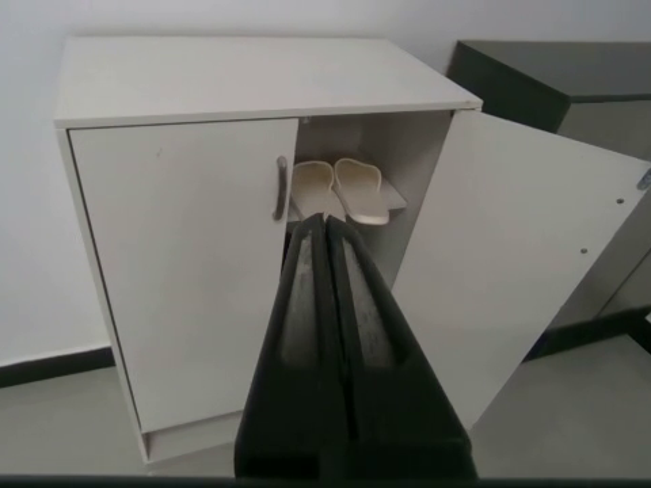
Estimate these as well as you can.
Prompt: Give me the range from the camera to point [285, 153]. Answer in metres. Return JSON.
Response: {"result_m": 0.527}

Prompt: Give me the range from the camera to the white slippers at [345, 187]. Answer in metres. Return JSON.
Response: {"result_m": 0.750}

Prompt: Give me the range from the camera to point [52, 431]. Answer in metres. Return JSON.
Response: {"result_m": 0.924}

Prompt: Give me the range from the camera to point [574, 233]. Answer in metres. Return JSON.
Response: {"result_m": 0.641}

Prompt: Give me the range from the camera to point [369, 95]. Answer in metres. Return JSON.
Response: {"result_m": 0.550}

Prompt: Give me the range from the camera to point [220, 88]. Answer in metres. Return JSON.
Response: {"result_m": 0.505}

